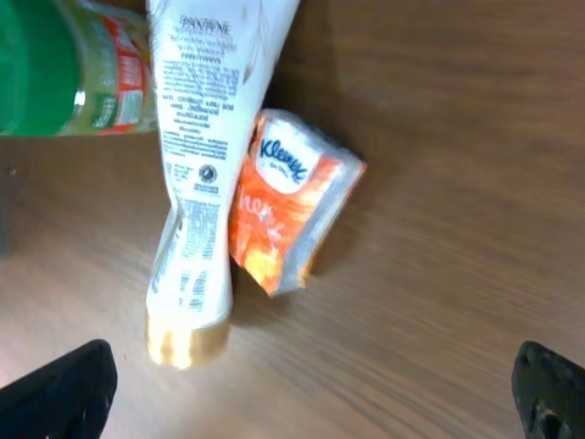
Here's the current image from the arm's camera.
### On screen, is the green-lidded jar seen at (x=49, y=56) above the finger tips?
Yep.

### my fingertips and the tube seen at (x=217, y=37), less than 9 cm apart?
Nope.

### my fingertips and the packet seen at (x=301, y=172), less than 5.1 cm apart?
Nope.

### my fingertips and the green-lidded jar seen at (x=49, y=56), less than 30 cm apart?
Yep.

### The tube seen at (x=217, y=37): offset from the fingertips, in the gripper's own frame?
4.1 cm left; 7.2 cm up; 11.7 cm forward.

